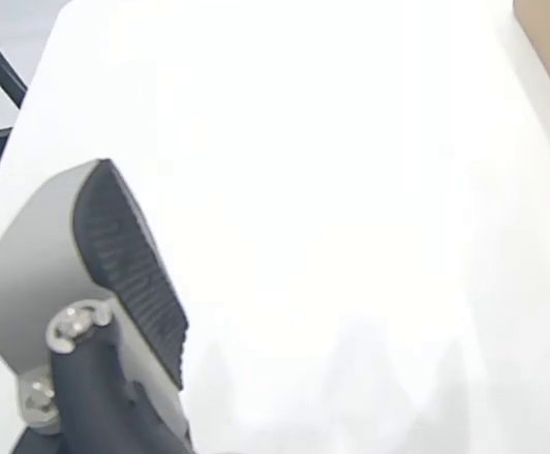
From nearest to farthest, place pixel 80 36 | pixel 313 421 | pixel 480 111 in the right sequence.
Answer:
pixel 313 421 < pixel 480 111 < pixel 80 36

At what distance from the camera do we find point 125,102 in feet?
1.27

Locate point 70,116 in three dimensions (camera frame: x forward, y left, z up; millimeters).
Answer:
(388, 150, 83)

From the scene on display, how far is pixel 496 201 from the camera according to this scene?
0.28 m

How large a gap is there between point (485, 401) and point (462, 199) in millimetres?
116

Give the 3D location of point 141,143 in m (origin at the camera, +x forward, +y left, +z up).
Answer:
(0.360, 0.092, 0.059)

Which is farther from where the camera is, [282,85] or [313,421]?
[282,85]

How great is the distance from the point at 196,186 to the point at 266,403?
0.475 ft

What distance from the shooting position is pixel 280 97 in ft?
1.18

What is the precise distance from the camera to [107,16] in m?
0.45

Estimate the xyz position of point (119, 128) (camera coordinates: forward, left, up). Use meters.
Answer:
(0.372, 0.110, 0.071)

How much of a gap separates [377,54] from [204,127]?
14.2cm

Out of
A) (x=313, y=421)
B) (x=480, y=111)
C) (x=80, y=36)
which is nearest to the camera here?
(x=313, y=421)

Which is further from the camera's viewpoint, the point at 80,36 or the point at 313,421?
the point at 80,36

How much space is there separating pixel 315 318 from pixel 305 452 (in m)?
0.06

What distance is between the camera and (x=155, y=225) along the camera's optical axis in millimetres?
319

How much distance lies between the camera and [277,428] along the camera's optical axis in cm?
24.0

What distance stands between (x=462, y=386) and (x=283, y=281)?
107 mm

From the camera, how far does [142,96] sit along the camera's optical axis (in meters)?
0.39

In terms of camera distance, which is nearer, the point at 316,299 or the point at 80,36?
the point at 316,299

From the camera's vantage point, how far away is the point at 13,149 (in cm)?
37.8

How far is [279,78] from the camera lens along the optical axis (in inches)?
14.62

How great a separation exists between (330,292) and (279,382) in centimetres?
5.2
